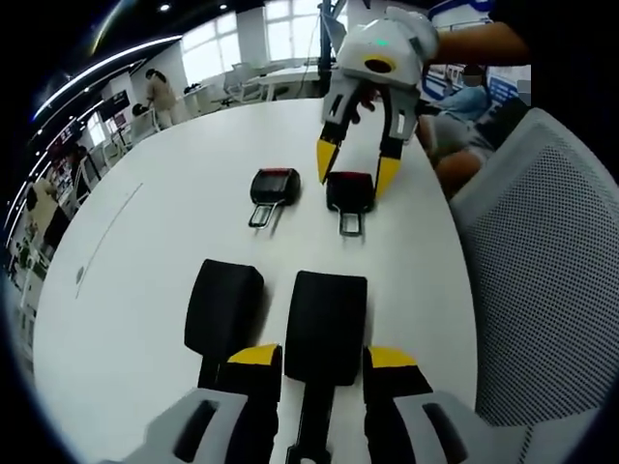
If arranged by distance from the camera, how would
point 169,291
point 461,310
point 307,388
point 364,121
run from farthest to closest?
point 364,121
point 169,291
point 461,310
point 307,388

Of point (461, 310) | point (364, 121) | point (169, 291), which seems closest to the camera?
point (461, 310)

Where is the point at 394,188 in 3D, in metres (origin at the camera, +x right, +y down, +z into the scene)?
(0.095, -0.073, 0.238)

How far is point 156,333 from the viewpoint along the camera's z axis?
14.1cm

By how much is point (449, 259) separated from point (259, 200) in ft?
0.70

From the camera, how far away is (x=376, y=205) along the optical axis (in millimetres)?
221

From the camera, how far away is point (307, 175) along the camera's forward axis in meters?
0.26

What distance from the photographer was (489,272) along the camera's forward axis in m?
0.16

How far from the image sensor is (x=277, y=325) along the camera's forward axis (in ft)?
0.50

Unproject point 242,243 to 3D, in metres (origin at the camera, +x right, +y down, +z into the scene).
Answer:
(-0.078, -0.004, 0.199)

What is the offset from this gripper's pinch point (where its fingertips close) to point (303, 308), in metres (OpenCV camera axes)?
(-0.014, -0.018, 0.013)

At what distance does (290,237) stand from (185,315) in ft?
0.43

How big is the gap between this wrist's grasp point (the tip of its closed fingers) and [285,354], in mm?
27

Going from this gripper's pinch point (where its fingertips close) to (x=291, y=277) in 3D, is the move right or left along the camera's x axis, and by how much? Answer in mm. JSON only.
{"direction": "left", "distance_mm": 27}

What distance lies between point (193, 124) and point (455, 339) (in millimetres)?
825

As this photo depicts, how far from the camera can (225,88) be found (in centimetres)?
226.8

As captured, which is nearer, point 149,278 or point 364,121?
point 149,278

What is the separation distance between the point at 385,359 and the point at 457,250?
15.8cm

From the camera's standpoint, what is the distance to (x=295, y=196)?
0.23 meters

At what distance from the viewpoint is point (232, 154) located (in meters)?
0.31

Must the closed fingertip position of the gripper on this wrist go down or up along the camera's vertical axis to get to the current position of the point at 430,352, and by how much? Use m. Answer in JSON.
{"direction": "down", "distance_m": 0.026}

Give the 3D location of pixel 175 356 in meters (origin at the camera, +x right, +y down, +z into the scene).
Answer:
(-0.129, 0.099, 0.131)

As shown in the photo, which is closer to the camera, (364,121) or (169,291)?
(169,291)

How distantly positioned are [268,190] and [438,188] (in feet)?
0.73

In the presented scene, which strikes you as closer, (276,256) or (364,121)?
(276,256)

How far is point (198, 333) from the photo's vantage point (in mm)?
123
